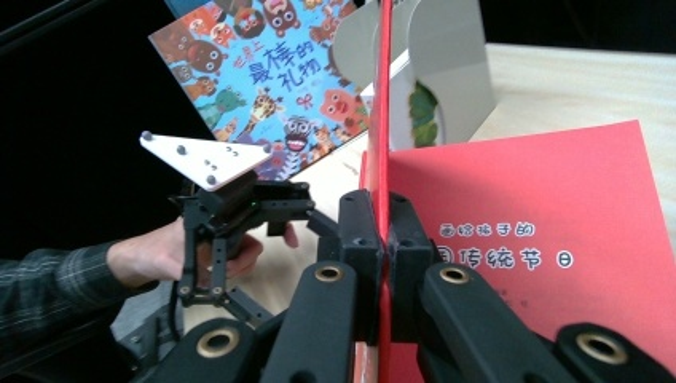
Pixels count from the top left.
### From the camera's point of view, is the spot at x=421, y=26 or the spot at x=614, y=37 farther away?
spot at x=614, y=37

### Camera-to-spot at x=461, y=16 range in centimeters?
35.0

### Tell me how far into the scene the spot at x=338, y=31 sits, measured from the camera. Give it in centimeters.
44.1

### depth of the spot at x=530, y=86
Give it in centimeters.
43.5

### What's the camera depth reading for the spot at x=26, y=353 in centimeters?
38.1

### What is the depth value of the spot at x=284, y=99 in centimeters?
49.9

